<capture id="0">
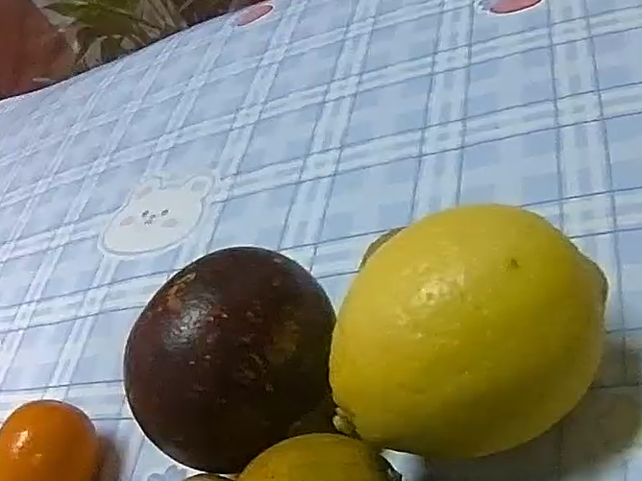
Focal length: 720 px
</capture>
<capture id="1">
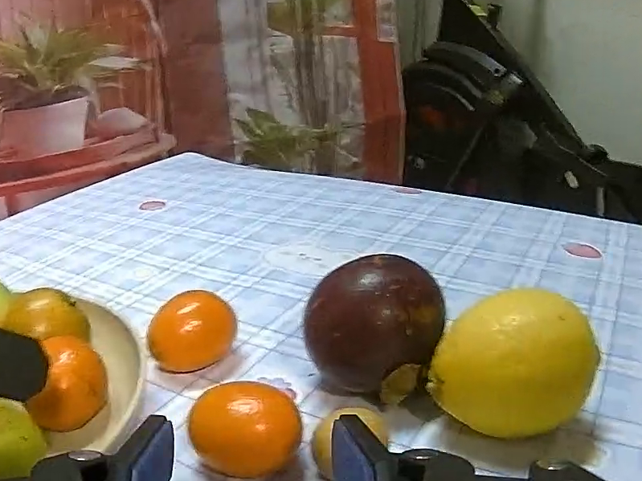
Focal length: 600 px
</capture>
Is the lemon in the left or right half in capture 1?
Right.

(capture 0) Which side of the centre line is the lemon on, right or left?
Right.

